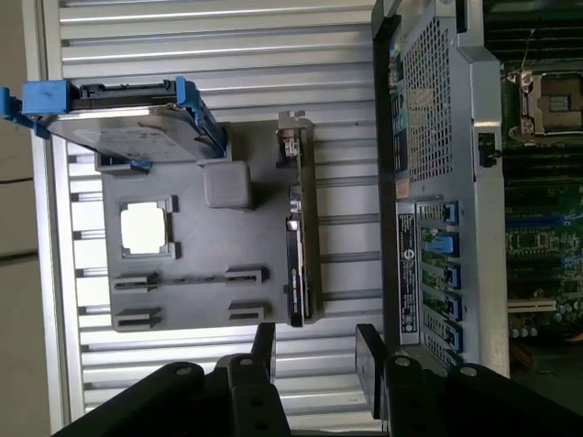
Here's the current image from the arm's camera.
[request] Which is farther away in this picture, the case wall at pixel (428, 109) or the cpu at pixel (145, 227)?
[reply] the cpu
[request] Need depth of the card at pixel (299, 251) from the camera.
[reply] about 29.5 cm
[request] Let me know the depth of the point at (526, 44).
[reply] about 35.3 cm
[request] Which is farther from the spot the photo was taken from, the point at (39, 339) or the point at (544, 354)?
[reply] the point at (39, 339)
[request] Which is farther out, the point at (330, 416) or the point at (467, 378)?
[reply] the point at (330, 416)
[request] The point at (282, 376) — depth?
[reply] about 37.7 cm
[request] Distance of the case wall at pixel (428, 109) relative to the card at pixel (299, 251)?
[reply] about 14.6 cm
[request] The point at (384, 380) is how far from the camera?
[reply] about 10.4 cm
